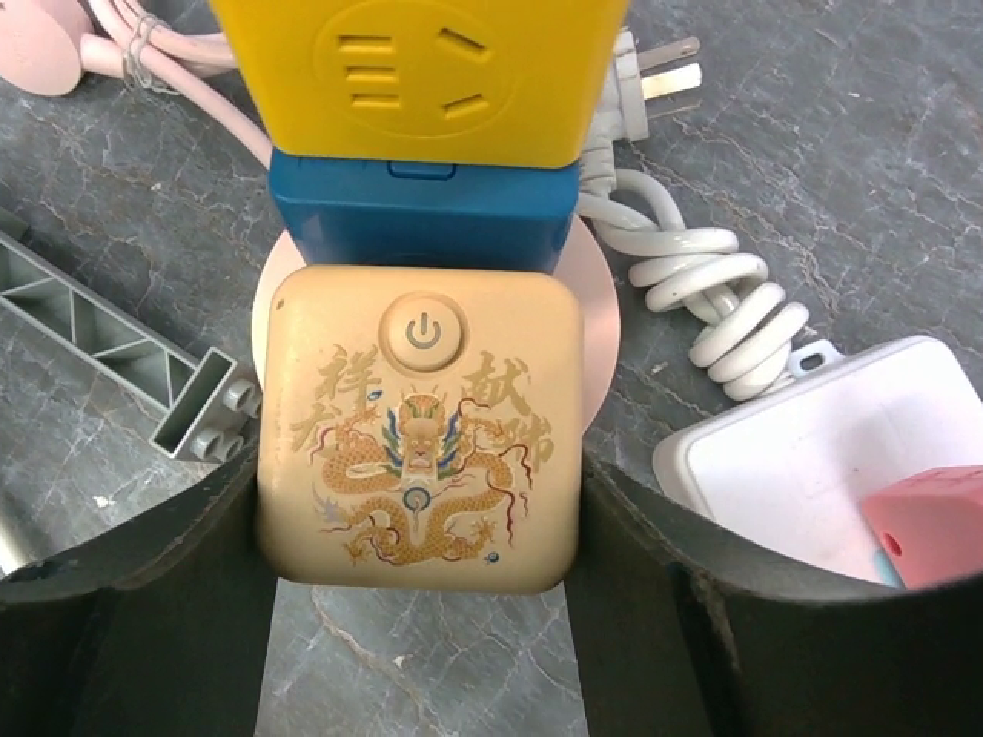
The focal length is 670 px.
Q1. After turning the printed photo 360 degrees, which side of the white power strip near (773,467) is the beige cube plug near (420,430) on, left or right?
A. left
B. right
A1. A

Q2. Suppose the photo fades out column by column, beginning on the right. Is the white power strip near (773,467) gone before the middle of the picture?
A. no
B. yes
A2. B

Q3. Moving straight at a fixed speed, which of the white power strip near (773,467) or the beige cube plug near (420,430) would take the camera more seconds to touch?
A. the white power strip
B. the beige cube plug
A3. A

